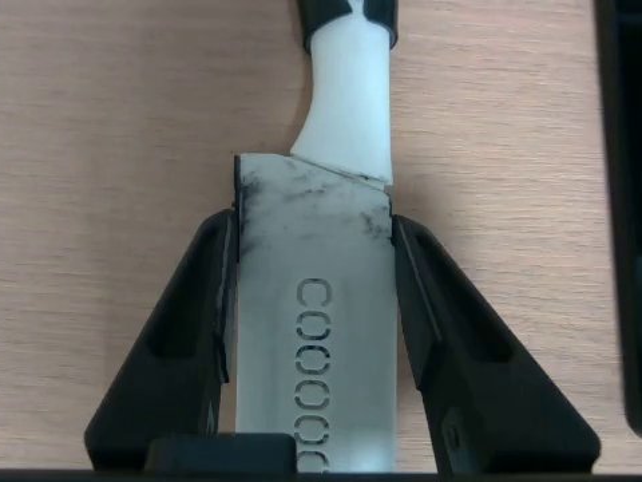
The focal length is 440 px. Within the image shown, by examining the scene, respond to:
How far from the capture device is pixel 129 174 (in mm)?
139

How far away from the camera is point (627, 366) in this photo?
0.500 ft

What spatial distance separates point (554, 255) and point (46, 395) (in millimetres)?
172

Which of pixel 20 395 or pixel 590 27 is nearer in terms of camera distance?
pixel 20 395

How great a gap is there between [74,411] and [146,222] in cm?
6.2

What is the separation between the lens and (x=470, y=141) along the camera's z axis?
0.157m

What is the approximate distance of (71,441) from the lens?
125 millimetres

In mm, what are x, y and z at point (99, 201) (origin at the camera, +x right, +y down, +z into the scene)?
(-73, -13, 136)

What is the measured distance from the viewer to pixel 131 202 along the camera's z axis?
0.137 metres

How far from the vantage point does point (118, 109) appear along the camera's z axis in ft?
0.463

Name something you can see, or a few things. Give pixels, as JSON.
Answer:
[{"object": "blade", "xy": [316, 308]}]

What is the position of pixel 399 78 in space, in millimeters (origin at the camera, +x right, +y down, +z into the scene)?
(27, -58, 157)

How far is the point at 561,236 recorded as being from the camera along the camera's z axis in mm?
157

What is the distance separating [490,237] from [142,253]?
0.381ft

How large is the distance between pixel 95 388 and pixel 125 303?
1.08 inches

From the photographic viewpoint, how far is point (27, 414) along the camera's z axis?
124mm
